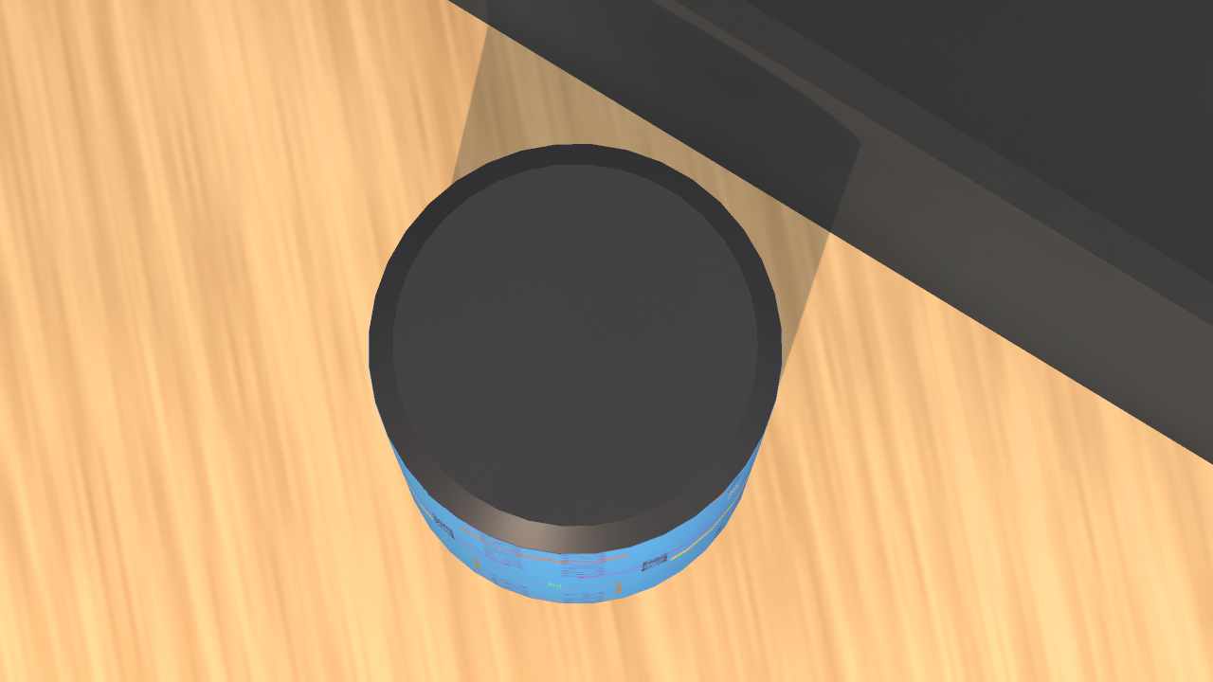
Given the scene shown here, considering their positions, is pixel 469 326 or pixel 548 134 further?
pixel 548 134

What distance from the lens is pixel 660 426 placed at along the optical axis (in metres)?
0.712

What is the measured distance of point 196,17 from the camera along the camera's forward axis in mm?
845

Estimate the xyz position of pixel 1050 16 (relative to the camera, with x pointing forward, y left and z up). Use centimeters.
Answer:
(84.2, -8.3, 6.1)

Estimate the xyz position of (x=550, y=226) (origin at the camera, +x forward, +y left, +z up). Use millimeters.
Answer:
(716, 9, 18)

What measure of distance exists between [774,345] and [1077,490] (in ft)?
0.441

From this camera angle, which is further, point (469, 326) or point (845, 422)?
point (845, 422)

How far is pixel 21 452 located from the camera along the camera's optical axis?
2.737 feet

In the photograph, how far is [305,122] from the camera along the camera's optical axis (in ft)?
2.763

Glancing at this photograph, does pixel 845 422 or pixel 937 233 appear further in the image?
pixel 845 422

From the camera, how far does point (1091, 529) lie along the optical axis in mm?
833

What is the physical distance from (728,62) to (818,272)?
0.101m

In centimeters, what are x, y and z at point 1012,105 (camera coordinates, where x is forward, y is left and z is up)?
(84.0, -7.6, 4.4)

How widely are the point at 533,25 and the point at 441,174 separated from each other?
39mm

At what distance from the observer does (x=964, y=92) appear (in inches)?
33.09

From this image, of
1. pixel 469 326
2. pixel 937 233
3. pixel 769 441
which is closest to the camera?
pixel 469 326

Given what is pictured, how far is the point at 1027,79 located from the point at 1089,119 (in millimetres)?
14

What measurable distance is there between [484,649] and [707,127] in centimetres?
10.5

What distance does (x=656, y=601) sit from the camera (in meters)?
0.831

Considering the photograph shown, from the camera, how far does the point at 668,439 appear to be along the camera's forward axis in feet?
2.337

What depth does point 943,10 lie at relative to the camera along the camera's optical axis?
0.842 metres

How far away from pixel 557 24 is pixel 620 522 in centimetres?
12.6

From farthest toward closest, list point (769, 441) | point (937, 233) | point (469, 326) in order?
point (769, 441), point (937, 233), point (469, 326)
